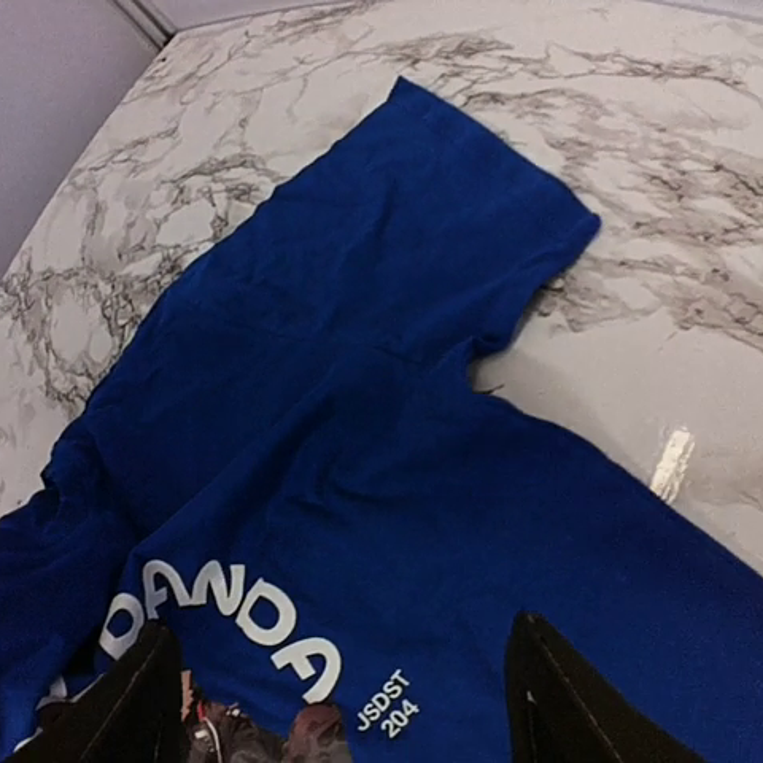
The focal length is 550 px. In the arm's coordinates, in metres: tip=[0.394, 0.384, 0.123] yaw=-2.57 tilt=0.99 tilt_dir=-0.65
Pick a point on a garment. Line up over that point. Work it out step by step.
Garment: pixel (286, 480)
Spot straight below the gripper: (471, 634)
Offset right in the image ≈ -0.076 m
Offset up in the image ≈ 0.069 m
Image right, in the arm's axes = (cos(yaw), sin(yaw)) = (cos(-2.57), sin(-2.57)) = (-0.841, -0.541)
Image up, in the arm's axes = (-sin(yaw), cos(yaw)) = (0.541, -0.841)
Move = offset right · image right + offset up · image up = -0.076 · (-0.841, -0.541) + 0.069 · (0.541, -0.841) = (0.101, -0.017) m
Target = tip + move = (0.394, 0.384) + (0.101, -0.017) = (0.495, 0.367) m
Distance to move = √(0.101² + (-0.017)²) = 0.102 m
Lined up before moving (within 0.02 m)? 0.102 ≥ 0.02, so no
